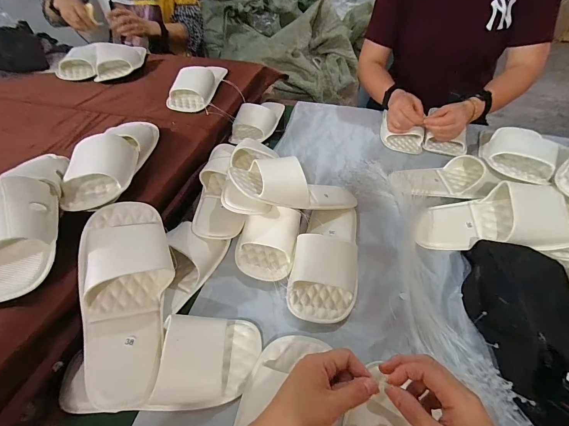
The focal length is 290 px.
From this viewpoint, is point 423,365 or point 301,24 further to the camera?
point 301,24

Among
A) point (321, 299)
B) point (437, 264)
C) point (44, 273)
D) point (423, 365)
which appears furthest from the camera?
point (437, 264)

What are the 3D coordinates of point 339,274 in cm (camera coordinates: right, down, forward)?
(8.3, 9.3, 44.0)

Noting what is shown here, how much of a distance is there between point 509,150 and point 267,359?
57.7 centimetres

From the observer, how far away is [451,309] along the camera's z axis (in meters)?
0.428

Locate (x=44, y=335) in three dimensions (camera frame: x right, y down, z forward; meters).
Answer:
(-0.280, 0.143, 0.337)

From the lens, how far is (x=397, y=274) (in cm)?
47.2

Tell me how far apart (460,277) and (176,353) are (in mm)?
433

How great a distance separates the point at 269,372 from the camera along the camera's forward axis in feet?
1.167

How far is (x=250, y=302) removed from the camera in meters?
0.448

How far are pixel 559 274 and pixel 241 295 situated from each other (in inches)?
19.03

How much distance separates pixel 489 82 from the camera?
786 mm

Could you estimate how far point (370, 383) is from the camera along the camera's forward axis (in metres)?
0.285

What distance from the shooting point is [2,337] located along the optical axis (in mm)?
321

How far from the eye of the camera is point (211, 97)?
674mm

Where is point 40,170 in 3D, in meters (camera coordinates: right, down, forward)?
(-0.341, -0.060, 0.405)

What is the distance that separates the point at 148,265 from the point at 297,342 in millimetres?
221

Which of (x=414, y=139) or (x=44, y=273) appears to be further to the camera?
(x=414, y=139)

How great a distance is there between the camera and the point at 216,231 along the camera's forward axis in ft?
1.607

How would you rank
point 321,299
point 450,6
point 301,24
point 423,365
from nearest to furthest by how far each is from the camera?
point 423,365
point 321,299
point 450,6
point 301,24

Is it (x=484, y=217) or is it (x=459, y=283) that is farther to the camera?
(x=484, y=217)

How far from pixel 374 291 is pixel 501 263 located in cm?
18.9

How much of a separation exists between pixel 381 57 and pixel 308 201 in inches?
24.75
